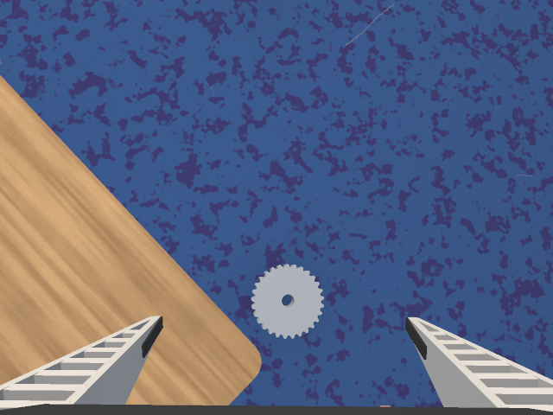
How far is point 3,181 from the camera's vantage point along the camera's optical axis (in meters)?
0.213

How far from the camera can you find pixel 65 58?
0.228 m

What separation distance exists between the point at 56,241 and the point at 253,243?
10.0 cm

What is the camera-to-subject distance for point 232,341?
0.210 meters

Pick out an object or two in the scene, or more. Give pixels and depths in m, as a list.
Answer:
- gear [295,309]: 0.205 m

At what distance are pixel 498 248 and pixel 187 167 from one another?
17.8cm

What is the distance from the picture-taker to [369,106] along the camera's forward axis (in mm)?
239

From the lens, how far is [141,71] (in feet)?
0.756

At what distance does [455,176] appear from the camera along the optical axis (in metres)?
0.236

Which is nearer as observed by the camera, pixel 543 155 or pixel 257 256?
pixel 257 256

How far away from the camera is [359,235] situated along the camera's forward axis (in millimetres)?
226

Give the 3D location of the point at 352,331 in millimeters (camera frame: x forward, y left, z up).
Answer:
(217, -40, -65)

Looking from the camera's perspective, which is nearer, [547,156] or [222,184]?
[222,184]

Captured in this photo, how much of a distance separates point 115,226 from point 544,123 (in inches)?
9.99

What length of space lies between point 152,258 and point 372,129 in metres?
0.141

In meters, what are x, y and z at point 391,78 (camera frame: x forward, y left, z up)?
(0.243, -0.068, 0.076)

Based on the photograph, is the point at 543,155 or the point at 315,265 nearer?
the point at 315,265

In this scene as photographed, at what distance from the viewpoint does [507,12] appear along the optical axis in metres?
0.258
